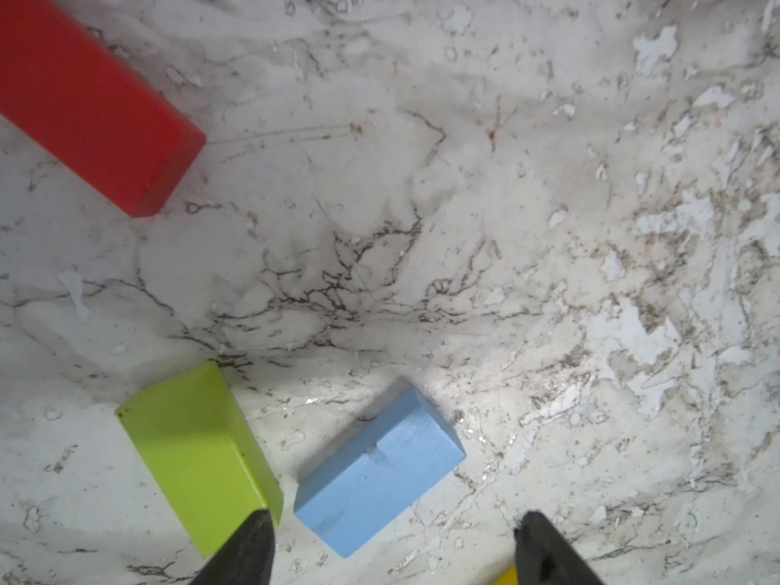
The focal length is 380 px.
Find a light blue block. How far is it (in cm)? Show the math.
Location: (404, 451)
Opposite edges: (313, 530), (443, 419)
Apparent size = sqrt((443 - 313)^2 + (530 - 419)^2) = 171 px
Real size: about 6.1 cm
Depth = focal length * real size / apparent size = 380 * 6.1 / 171 = 13.6 cm
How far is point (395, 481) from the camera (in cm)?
13.8
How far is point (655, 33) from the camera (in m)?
0.13
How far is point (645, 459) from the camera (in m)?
0.17
